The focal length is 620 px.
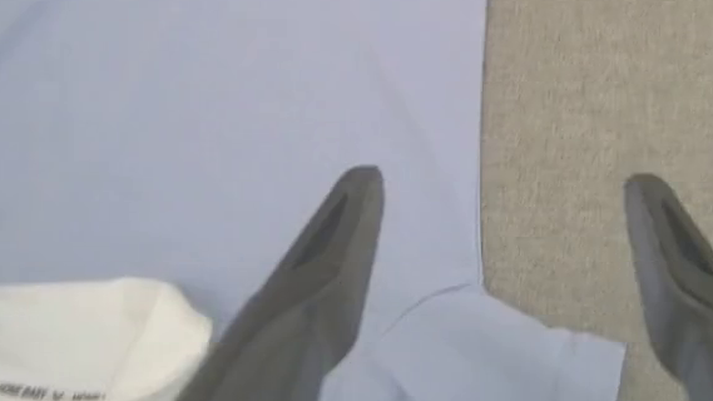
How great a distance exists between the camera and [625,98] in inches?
9.56

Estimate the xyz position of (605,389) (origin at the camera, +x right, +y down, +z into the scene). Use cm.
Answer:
(8.7, 6.6, 21.3)

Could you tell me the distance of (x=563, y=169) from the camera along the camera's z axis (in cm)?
24.5

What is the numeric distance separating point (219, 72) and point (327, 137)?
0.080m

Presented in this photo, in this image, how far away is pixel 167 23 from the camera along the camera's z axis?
36.7cm

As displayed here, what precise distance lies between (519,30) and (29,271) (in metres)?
0.265

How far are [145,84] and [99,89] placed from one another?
0.100ft

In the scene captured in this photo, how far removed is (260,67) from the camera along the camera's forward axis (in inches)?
12.86

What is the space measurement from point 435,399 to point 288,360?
17.2 cm

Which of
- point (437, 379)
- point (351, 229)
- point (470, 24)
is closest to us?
point (351, 229)

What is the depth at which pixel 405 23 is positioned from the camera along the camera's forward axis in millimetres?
300

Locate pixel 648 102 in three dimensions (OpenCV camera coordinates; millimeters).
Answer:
(121, -40, 238)

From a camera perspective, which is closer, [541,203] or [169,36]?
[541,203]

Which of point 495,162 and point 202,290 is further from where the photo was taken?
point 202,290

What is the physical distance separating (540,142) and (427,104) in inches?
2.19

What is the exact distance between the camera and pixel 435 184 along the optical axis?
26.3cm

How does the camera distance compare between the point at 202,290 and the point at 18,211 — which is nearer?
the point at 202,290

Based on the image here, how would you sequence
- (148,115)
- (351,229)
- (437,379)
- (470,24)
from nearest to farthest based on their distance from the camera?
1. (351,229)
2. (437,379)
3. (470,24)
4. (148,115)

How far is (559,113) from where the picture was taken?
0.253m

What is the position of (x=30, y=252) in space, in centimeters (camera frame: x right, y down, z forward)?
(-15.7, 2.4, 34.4)

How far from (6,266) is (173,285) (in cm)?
12.2

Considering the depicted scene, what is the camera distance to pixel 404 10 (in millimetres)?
304

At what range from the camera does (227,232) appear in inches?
11.73
